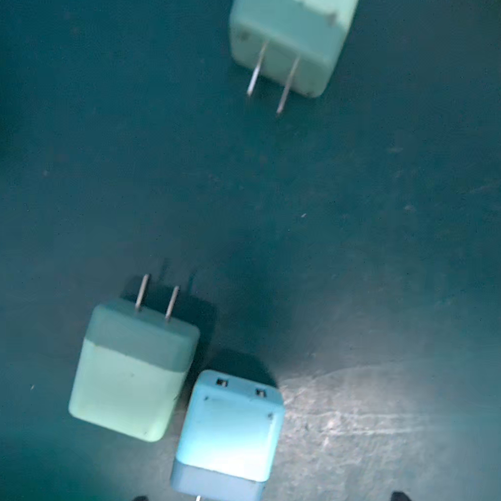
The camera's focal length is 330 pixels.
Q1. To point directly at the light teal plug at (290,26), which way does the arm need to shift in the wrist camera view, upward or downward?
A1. up

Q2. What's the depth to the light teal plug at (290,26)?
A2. 118 mm

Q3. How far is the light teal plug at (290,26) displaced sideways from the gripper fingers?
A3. 7 mm to the right

